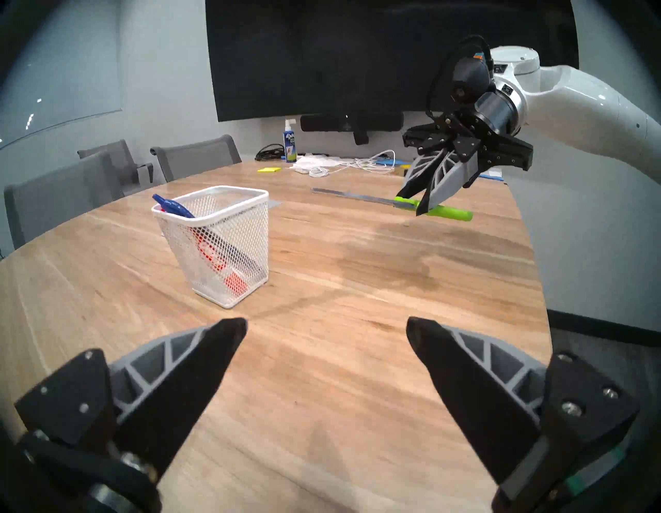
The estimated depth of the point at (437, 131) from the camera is 0.270 m.
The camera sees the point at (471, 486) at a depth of 0.118 m.
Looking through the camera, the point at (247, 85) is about 1.163 m away.
